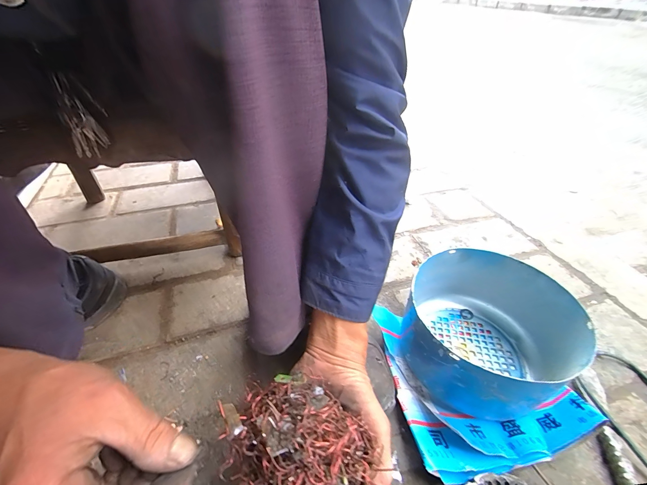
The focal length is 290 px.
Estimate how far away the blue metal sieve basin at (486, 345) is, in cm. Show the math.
Edges: (400, 334), (595, 334)
True span ~ 26.1 cm
Span in pixels = 595 - 400 = 195 px
Distance = focal length * true span / span in pixels = 290 * 26.1 / 195 = 38.8 cm
